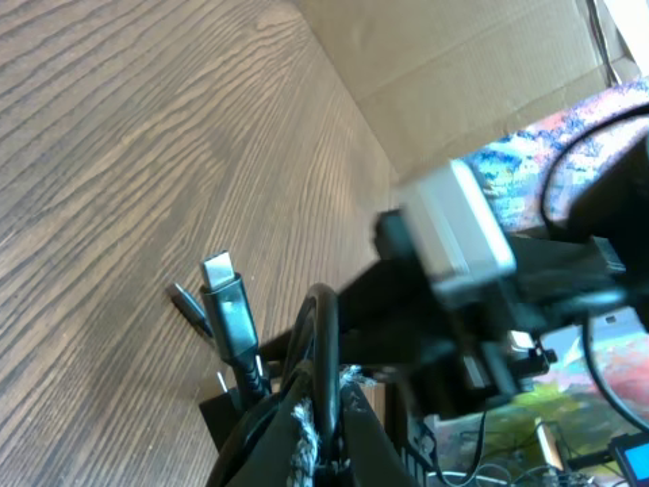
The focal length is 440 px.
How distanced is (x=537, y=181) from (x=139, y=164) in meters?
0.912

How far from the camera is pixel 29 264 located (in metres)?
0.211

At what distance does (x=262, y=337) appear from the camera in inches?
13.53

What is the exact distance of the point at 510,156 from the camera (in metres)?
0.947

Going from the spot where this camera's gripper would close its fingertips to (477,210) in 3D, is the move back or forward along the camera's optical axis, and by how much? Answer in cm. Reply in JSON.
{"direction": "forward", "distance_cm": 4.4}

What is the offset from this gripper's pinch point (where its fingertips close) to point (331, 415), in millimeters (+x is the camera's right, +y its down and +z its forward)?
(0, -4, -19)

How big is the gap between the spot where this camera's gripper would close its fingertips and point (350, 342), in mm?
94

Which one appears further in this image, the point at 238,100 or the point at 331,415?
the point at 238,100

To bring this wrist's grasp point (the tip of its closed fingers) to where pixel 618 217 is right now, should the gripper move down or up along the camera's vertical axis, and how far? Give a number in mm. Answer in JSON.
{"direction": "up", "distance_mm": 45}

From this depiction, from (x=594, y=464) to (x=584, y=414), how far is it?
0.585 ft

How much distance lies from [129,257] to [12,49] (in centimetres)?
13.3

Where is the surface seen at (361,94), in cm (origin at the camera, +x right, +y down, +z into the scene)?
(7.6, -30.2, 88.8)

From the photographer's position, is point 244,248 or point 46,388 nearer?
point 46,388

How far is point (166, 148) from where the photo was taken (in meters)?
0.333

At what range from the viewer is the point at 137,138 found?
1.015 feet

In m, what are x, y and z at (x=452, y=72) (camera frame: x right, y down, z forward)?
(0.247, -0.330, 0.840)

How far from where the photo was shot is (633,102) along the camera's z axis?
2.770ft

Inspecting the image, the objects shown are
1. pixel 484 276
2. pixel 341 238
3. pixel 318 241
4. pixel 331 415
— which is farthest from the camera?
pixel 341 238

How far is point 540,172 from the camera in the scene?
963mm

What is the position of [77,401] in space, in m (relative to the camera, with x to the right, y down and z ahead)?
(-0.115, 0.074, 0.206)

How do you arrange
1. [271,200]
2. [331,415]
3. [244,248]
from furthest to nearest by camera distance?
[271,200], [244,248], [331,415]

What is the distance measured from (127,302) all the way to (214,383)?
76 millimetres

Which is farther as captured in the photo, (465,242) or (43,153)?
(43,153)

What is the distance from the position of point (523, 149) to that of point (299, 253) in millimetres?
699

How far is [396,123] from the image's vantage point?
0.918 meters

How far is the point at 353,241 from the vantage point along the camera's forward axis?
0.587 m

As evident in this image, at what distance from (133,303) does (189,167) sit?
0.134 meters
